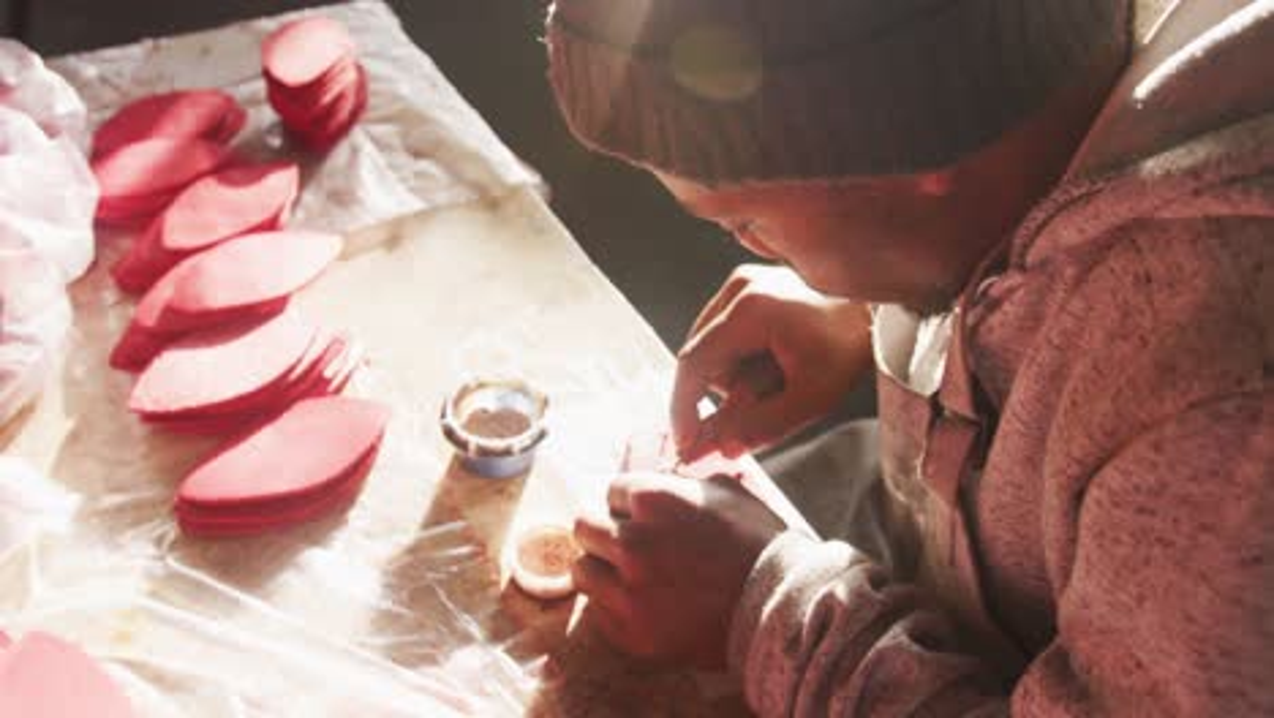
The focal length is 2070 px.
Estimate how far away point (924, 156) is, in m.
0.812
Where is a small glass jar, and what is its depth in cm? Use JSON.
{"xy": [496, 425], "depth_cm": 113.4}
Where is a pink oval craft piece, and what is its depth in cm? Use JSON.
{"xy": [289, 455], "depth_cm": 110.0}
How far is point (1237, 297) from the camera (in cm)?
76.2
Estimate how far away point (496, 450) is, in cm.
110.3
